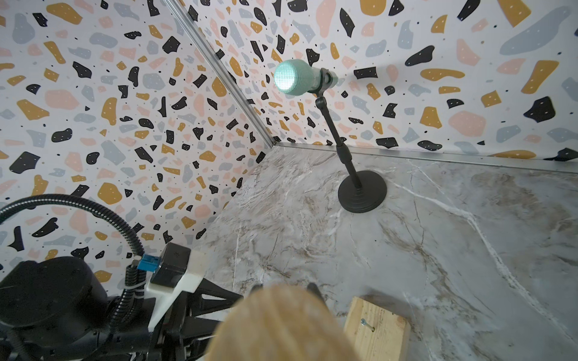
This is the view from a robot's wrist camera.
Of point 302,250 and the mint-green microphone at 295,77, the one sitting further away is point 302,250.
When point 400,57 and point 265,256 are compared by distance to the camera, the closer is point 400,57.
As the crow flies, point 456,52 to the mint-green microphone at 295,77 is 294 mm.
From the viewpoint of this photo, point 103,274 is 662 mm away.
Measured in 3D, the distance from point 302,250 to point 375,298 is 427 mm.
